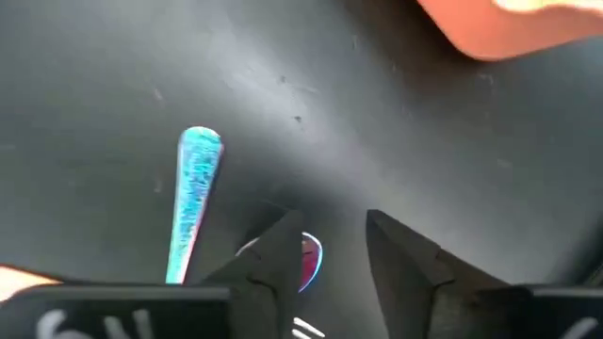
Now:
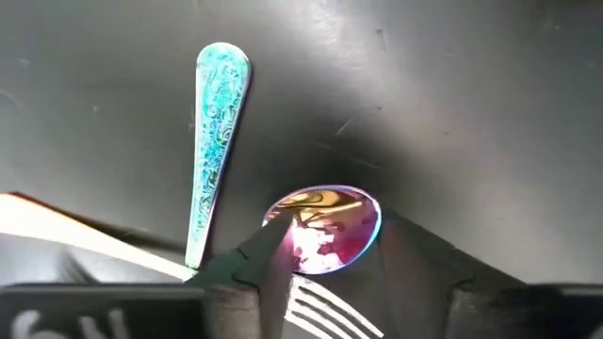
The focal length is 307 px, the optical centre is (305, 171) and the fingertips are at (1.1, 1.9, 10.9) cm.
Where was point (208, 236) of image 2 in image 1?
[184, 279]
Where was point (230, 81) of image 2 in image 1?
[207, 154]
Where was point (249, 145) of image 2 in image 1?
[216, 202]
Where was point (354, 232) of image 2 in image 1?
[304, 263]
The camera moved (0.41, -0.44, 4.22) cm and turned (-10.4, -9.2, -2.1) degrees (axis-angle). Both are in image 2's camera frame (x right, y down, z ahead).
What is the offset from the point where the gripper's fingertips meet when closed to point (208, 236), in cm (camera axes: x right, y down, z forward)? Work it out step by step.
In image 1: (184, 279)
Lens distortion: small
With the camera's turn undone = (184, 279) rotated by (10.4, 9.2, 2.1) degrees = (239, 213)
Disparity in x = 239 − 208 = 31 px
Pixels from centre = 239 − 305 = -66 px
Depth = (focal length × move right − pixels from centre × move ahead) / disparity = (307 × 0.41 − (-66) × 4.22) / 31 = (125.87 − (-278.52)) / 31 = 404.39 / 31 = 13.0 cm
Right of the camera = (x − centre x) × depth / focal length = (208 − 305) × 13.0 / 307 = -4.1 cm
Down from the camera = (y − centre y) × depth / focal length = (236 − 171) × 13.0 / 307 = 2.8 cm
From the fingertips = (right, down, depth) − fingertips = (-4.1, 2.8, 13.0) − (1.1, 1.9, 10.9) = (-5.2, 0.9, 2.1) cm
Is that point where the fingertips would close? no
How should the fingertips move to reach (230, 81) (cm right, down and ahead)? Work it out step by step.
In image 1: (207, 154)
Lens distortion: small
With the camera's turn undone = (207, 154) rotated by (10.4, 9.2, 2.1) degrees = (259, 96)
Disparity in x = 259 − 230 = 29 px
Pixels from centre = 259 − 305 = -46 px
Depth = (focal length × move right − pixels from centre × move ahead) / disparity = (307 × 0.41 − (-46) × 4.22) / 29 = (125.87 − (-194.12)) / 29 = 319.99 / 29 = 11.0 cm
Right of the camera = (x − centre x) × depth / focal length = (230 − 305) × 11.0 / 307 = -2.7 cm
Down from the camera = (y − centre y) × depth / focal length = (81 − 171) × 11.0 / 307 = -3.2 cm
From the fingertips = (right, down, depth) − fingertips = (-2.7, -3.2, 11.0) − (1.1, 1.9, 10.9) = (-3.8, -5.1, 0.1) cm
Is that point where the fingertips would close? no
